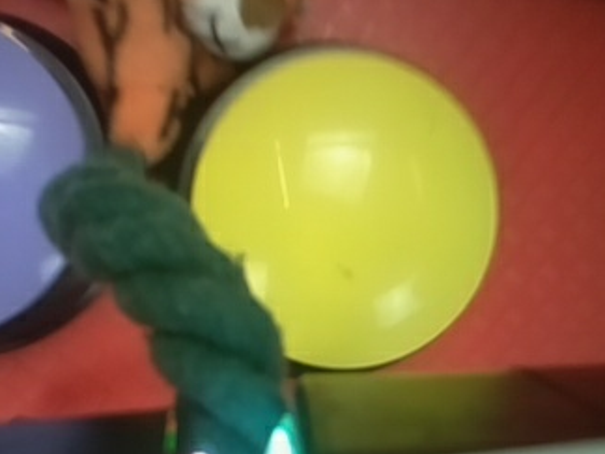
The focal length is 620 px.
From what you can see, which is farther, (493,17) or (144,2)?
(493,17)

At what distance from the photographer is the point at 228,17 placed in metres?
0.129

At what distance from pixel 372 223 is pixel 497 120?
0.068m

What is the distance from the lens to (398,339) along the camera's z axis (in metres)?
0.143

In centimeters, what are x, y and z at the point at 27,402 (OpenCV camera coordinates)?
(-7.4, 4.7, 15.8)

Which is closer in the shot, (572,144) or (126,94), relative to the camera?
(126,94)

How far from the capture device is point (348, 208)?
0.137 m

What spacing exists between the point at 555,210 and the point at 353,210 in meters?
0.081

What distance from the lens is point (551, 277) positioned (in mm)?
187

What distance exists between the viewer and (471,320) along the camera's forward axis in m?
0.182

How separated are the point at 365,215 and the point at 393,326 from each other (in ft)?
0.086

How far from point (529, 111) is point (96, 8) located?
125 millimetres

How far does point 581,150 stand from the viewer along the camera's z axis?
18.8cm

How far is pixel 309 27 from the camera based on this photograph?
17.1 cm

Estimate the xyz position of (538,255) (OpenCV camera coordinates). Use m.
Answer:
(0.070, 0.008, 0.186)

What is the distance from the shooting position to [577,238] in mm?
188

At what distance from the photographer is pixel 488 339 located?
0.601 feet

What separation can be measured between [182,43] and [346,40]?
5.6cm

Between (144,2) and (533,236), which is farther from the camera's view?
(533,236)

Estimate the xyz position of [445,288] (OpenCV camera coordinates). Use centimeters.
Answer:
(3.3, 1.4, 14.3)

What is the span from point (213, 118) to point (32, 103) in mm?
39
